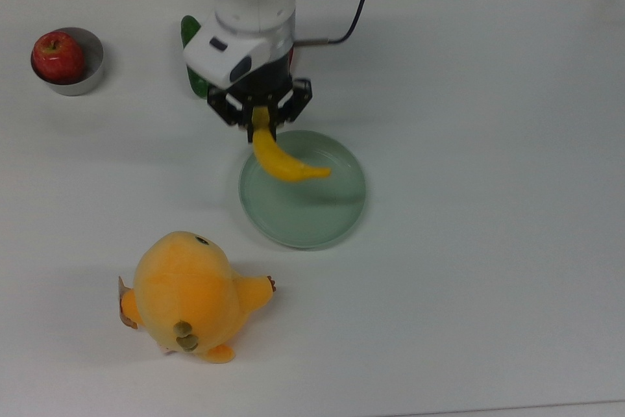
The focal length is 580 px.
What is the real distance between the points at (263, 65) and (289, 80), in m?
0.08
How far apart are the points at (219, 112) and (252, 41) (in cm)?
16.0
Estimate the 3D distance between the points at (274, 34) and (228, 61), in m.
0.06
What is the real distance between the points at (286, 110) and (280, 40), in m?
0.16
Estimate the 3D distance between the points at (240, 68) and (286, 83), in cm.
11.2
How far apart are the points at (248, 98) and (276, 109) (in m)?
0.04
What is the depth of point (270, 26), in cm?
59.5
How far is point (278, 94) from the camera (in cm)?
72.5
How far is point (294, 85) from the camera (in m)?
0.73
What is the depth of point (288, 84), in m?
0.71
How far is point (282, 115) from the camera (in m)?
0.77
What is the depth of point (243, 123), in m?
0.77
